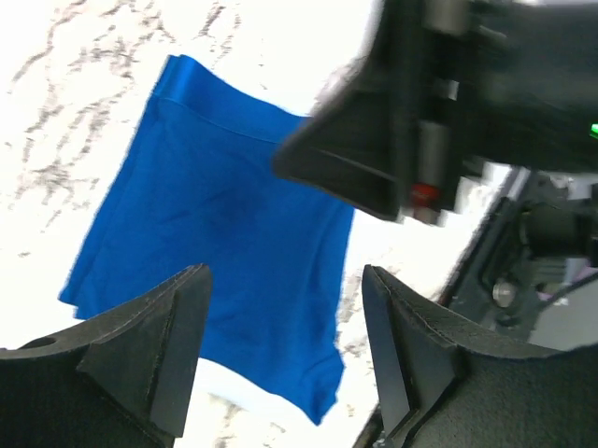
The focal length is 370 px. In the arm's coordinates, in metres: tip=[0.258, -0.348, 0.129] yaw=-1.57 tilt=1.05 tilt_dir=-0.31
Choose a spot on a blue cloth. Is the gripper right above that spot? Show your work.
Blue cloth: pixel (196, 196)
Going straight down, the gripper lands at: (215, 270)
Gap right in the image ≈ -0.014 m
Gap up in the image ≈ 0.048 m
Image right, in the arm's axes = (cos(yaw), sin(yaw)) = (cos(-1.57), sin(-1.57)) = (0.001, -1.000)
Image up, in the arm's axes = (-sin(yaw), cos(yaw)) = (1.000, 0.001)
Move = gap right × image right + gap up × image up = -0.014 × (0.001, -1.000) + 0.048 × (1.000, 0.001) = (0.048, 0.014) m
Target = tip + move = (0.258, -0.348) + (0.048, 0.014) = (0.306, -0.334) m
Length of the move = √(0.048² + 0.014²) = 0.050 m
Lined up (within 0.02 m)? 0.050 ≥ 0.02, so no
